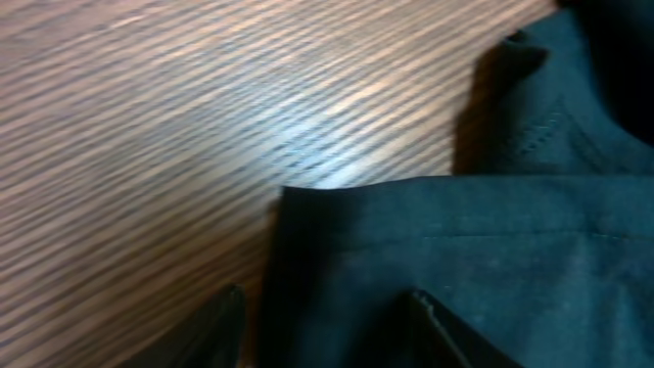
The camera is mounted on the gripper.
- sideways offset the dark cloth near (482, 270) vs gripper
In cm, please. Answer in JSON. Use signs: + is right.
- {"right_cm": 4.5}
